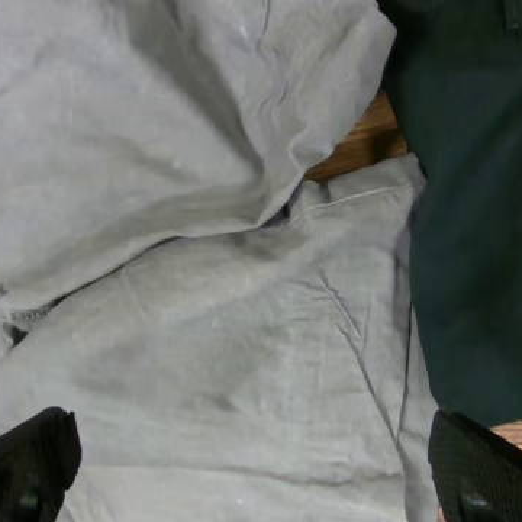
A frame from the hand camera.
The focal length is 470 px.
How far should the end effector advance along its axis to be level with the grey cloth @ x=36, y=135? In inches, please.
8.3

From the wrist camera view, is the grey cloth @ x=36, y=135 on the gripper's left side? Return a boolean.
True

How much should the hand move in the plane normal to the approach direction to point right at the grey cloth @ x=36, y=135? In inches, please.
left by 5.1, then up by 0.9

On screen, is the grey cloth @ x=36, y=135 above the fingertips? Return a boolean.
True

